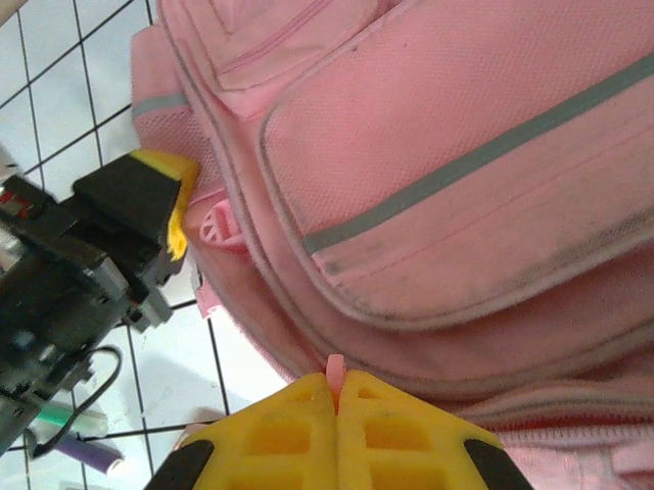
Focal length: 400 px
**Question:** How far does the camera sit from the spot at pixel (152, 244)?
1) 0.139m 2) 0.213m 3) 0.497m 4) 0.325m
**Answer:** 2

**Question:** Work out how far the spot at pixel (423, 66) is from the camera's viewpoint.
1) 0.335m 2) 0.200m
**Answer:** 2

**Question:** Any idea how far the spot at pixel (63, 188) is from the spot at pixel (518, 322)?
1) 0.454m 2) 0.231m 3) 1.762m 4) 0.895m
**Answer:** 1

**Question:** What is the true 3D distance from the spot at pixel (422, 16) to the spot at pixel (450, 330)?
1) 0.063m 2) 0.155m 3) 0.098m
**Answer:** 2

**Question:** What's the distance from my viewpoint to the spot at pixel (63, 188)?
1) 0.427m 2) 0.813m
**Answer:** 1

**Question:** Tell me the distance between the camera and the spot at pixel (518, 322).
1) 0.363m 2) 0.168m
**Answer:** 2

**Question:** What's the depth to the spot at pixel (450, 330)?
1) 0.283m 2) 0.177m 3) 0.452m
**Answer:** 2

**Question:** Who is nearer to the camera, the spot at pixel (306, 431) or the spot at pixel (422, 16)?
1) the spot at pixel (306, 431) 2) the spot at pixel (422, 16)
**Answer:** 1

